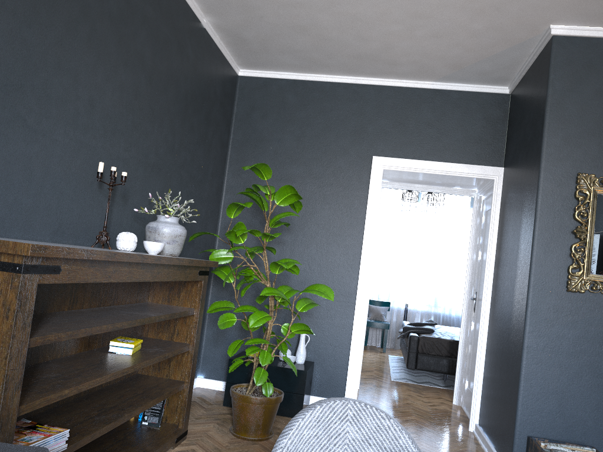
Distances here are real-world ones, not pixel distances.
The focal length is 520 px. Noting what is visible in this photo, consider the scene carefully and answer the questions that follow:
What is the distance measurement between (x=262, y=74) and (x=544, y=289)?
123 inches

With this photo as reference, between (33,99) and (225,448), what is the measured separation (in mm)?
2320

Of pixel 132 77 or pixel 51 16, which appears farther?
pixel 132 77

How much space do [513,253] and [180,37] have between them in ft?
9.37

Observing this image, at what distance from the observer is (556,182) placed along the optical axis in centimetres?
341

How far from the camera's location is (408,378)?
21.1 feet

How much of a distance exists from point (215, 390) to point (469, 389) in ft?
7.99

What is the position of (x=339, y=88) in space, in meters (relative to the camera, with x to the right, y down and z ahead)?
(0.35, -1.35, 4.85)

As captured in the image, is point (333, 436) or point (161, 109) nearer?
point (333, 436)

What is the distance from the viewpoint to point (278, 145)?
192 inches

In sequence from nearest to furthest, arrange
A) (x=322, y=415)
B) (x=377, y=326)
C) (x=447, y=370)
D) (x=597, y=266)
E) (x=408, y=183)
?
(x=322, y=415), (x=597, y=266), (x=408, y=183), (x=447, y=370), (x=377, y=326)

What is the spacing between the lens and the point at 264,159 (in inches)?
193

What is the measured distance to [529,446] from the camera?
3240 millimetres

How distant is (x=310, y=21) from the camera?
384 cm

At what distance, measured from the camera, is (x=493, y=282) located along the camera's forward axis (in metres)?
4.43

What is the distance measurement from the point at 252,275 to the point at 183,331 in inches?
24.7

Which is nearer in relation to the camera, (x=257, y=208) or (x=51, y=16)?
(x=51, y=16)

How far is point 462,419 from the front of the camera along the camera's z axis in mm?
4771

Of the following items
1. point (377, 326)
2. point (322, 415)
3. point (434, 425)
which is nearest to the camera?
point (322, 415)

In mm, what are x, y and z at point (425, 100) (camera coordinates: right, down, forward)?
(1120, -1212, 4720)

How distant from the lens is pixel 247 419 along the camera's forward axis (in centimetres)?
351

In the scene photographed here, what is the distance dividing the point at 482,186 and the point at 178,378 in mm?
3434

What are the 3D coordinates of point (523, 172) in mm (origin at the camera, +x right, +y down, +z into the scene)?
(1638, -459, 3848)
